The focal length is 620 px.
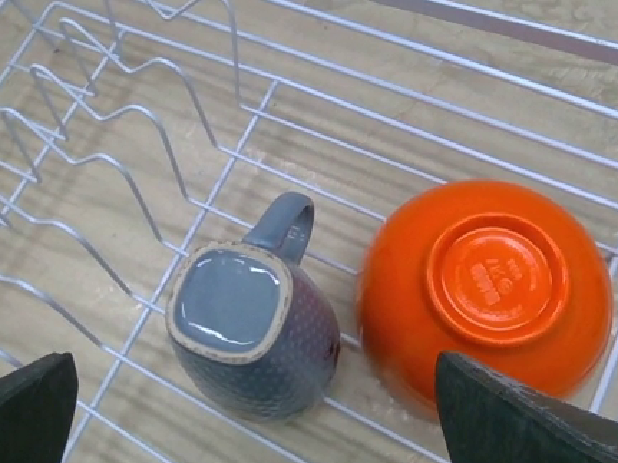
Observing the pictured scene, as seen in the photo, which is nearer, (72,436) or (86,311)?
(72,436)

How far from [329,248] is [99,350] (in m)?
0.138

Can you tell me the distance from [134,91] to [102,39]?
51mm

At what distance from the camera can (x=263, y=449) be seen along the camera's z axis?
31.0 cm

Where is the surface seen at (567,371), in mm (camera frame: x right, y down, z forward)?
(96, 52, 242)

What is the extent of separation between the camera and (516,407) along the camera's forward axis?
104mm

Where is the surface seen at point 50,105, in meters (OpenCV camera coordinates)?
(-0.163, -0.079, 0.377)

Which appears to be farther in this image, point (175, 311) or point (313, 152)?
point (313, 152)

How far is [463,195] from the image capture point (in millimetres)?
262

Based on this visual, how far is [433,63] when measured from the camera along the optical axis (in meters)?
0.365

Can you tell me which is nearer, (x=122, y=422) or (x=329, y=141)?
(x=122, y=422)

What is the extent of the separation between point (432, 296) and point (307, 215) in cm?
6.7

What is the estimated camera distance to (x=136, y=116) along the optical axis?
0.381m

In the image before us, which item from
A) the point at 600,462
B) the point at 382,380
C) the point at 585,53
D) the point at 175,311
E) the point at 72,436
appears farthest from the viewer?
the point at 72,436

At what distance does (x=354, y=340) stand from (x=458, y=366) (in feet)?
0.601

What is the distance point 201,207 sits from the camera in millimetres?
346

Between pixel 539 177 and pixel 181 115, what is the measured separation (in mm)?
208

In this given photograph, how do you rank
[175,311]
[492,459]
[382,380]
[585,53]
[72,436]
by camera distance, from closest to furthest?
[492,459] < [175,311] < [585,53] < [382,380] < [72,436]

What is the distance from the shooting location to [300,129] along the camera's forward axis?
1.170 ft

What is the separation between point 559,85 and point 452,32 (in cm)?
6.8

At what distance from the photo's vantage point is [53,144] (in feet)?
1.241

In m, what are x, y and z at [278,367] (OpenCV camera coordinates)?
(-0.011, 0.048, 0.221)

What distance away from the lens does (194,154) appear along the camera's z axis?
1.205 feet
